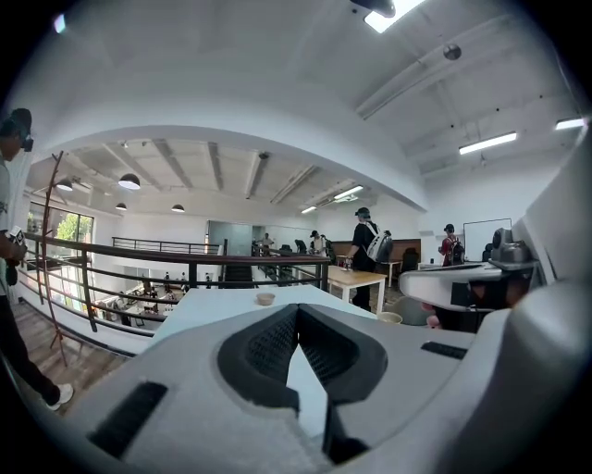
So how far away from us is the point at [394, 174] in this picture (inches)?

Approximately 81.7 inches.

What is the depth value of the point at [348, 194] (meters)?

Looks like 4.156 meters.

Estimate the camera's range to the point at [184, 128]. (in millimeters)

Approximately 884 millimeters.

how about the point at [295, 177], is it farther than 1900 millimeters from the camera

Yes.

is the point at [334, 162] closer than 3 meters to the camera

Yes.

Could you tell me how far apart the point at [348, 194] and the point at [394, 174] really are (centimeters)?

Around 209.2 centimeters, point to point.

